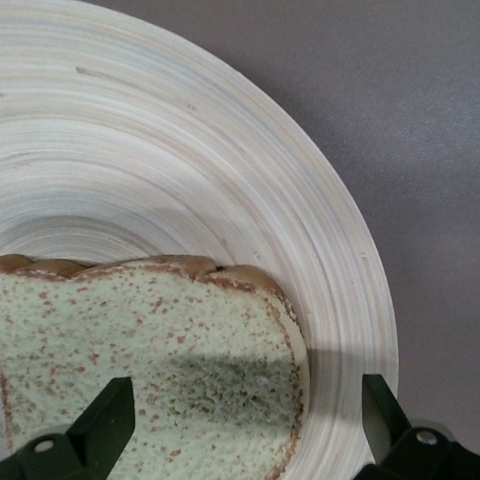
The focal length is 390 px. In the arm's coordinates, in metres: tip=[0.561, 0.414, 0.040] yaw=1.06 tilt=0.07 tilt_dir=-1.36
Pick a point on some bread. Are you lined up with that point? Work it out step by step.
Bread: pixel (205, 337)
Spot straight below the gripper: (249, 374)
Error right in the image ≈ -0.019 m
Error up in the image ≈ 0.017 m
Image right, in the arm's axes = (cos(yaw), sin(yaw)) = (cos(1.06), sin(1.06)) = (0.489, 0.872)
Image up, in the arm's axes = (-sin(yaw), cos(yaw)) = (-0.872, 0.489)
Move = error right × image right + error up × image up = -0.019 × (0.489, 0.872) + 0.017 × (-0.872, 0.489) = (-0.024, -0.008) m
Target = tip + move = (0.561, 0.414) + (-0.024, -0.008) = (0.537, 0.406) m
Length of the move = √((-0.024)² + (-0.008)²) = 0.025 m
Lined up (within 0.02 m)? 0.025 ≥ 0.02, so no
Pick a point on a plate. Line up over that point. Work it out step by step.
Plate: pixel (109, 142)
Spot straight below the gripper: (249, 374)
Error right in the image ≈ -0.055 m
Error up in the image ≈ 0.100 m
Image right, in the arm's axes = (cos(yaw), sin(yaw)) = (cos(1.06), sin(1.06)) = (0.489, 0.872)
Image up, in the arm's axes = (-sin(yaw), cos(yaw)) = (-0.872, 0.489)
Move = error right × image right + error up × image up = -0.055 × (0.489, 0.872) + 0.100 × (-0.872, 0.489) = (-0.114, 0.001) m
Target = tip + move = (0.561, 0.414) + (-0.114, 0.001) = (0.447, 0.415) m
Length of the move = √((-0.114)² + 0.001²) = 0.114 m
Lined up to begin with (within 0.02 m)? 0.114 ≥ 0.02, so no
